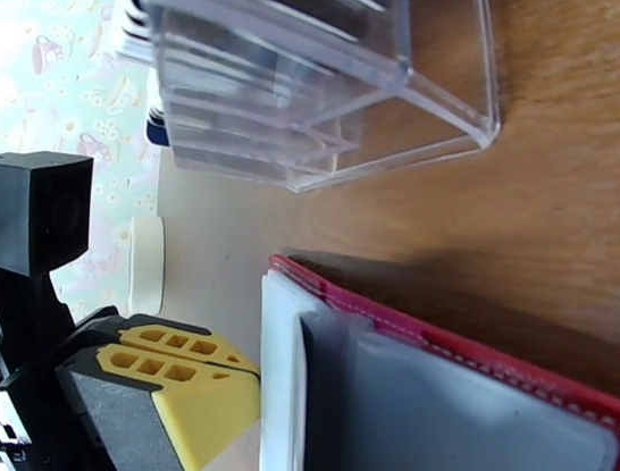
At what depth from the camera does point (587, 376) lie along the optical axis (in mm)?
60

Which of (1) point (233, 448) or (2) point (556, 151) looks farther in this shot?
(1) point (233, 448)

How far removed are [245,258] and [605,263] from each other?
18.4 cm

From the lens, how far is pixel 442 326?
0.10 m

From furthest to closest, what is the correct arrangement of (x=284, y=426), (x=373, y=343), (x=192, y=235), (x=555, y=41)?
(x=192, y=235), (x=284, y=426), (x=373, y=343), (x=555, y=41)

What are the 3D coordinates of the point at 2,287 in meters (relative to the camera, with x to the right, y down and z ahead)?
(-0.116, 0.018, 0.151)

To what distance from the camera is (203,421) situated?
149mm

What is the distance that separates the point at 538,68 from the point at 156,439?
0.15 metres

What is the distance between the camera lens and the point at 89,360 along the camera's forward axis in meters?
0.16

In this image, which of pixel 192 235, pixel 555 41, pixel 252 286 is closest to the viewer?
pixel 555 41

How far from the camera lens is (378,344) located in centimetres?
10.0

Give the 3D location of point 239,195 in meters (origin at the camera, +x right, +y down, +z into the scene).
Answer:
(-0.037, -0.021, 0.246)

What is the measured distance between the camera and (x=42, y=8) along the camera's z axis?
1.909 feet

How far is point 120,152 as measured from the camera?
650 millimetres

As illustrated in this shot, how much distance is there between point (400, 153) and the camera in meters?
0.11

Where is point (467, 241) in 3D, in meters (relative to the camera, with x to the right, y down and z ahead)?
(0.031, 0.001, 0.090)

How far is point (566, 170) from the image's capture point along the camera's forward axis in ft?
0.22

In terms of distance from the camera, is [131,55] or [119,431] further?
[119,431]

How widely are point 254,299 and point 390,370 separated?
0.12 meters

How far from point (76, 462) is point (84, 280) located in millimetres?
533

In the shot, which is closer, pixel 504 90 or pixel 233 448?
pixel 504 90

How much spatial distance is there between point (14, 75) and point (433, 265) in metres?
0.72

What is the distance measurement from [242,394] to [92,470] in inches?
3.18
